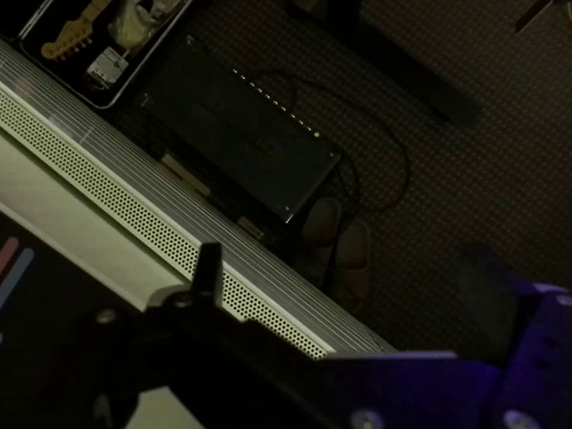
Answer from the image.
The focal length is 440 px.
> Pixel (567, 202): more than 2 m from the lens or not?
No
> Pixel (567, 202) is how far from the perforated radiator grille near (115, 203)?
About 1.37 m
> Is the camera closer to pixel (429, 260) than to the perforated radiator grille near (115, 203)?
No
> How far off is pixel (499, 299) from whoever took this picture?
About 0.14 m
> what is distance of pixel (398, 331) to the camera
About 1.36 m
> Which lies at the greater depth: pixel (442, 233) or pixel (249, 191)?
Pixel (442, 233)
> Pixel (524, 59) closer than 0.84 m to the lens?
No
